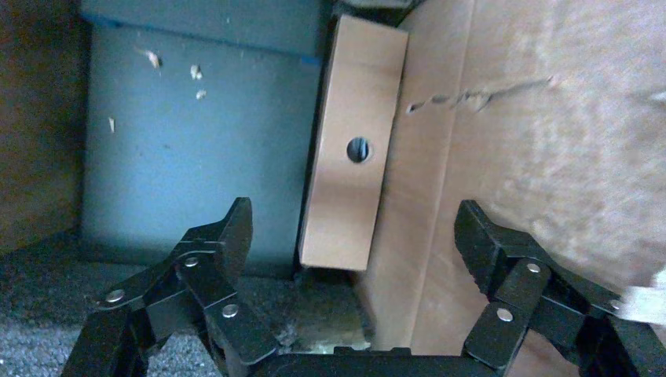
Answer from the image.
The distance between the camera and the spot at pixel (555, 286) comes out to 0.101 m.
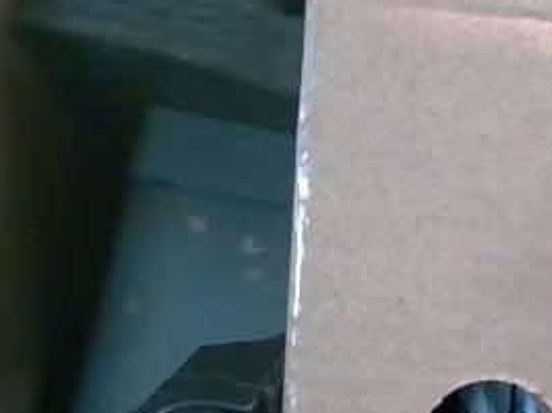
The distance between the camera and the spot at pixel (47, 330) comes out to 0.518 m.
